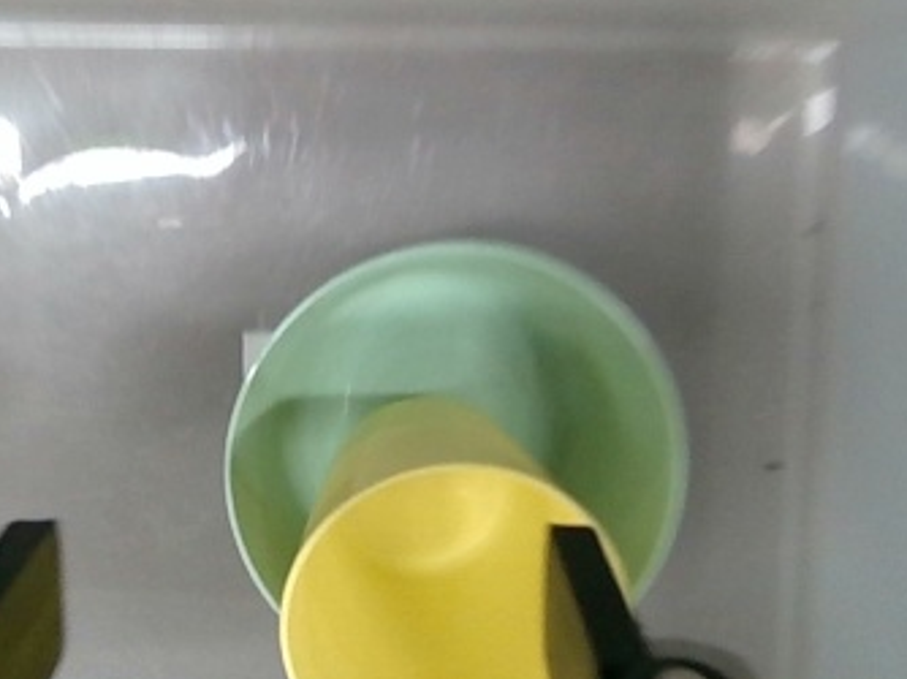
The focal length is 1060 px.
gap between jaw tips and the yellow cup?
~0.154 metres
